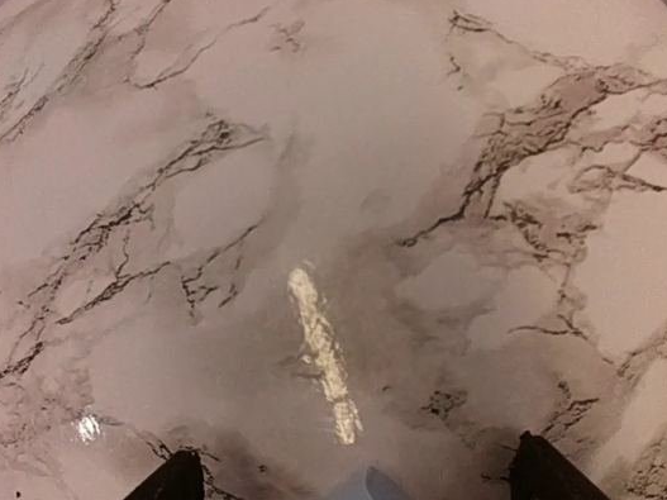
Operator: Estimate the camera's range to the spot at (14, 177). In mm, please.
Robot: 143 millimetres.
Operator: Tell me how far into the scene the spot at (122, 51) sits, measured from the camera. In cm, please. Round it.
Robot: 15 centimetres.
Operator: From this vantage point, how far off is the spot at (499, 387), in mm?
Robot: 100 millimetres.
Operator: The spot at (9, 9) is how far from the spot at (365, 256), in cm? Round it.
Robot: 26 centimetres.
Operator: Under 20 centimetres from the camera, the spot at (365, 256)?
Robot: Yep.
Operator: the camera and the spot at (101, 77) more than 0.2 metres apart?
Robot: Nope.
